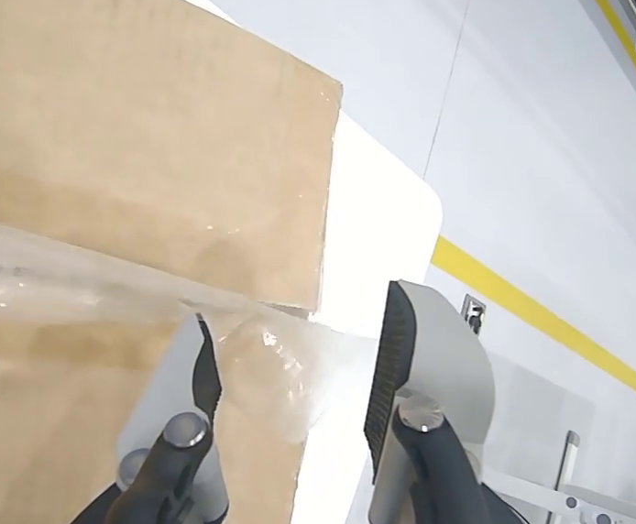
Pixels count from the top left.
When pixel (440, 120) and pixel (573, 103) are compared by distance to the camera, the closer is pixel (440, 120).
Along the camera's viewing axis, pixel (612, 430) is 1.82 meters out.
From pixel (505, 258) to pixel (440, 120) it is 0.49 meters.
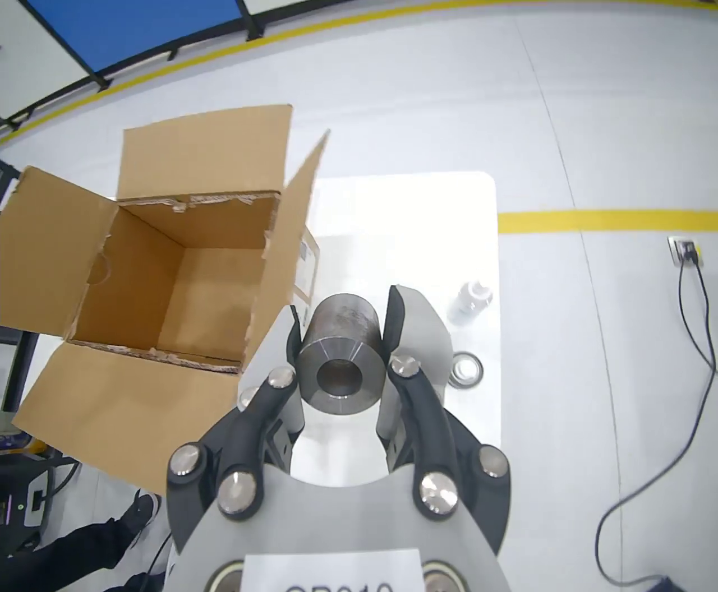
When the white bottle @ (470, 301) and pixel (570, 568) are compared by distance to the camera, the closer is the white bottle @ (470, 301).
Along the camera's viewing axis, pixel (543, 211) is 0.97 meters out.
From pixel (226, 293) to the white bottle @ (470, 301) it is 0.42 meters.
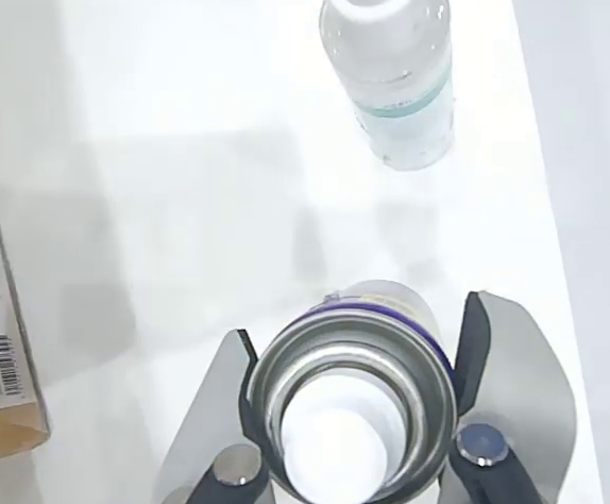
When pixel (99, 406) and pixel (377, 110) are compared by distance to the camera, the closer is pixel (377, 110).
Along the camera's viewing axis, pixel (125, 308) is 0.28 meters out.
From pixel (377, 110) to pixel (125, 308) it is 0.18 meters.
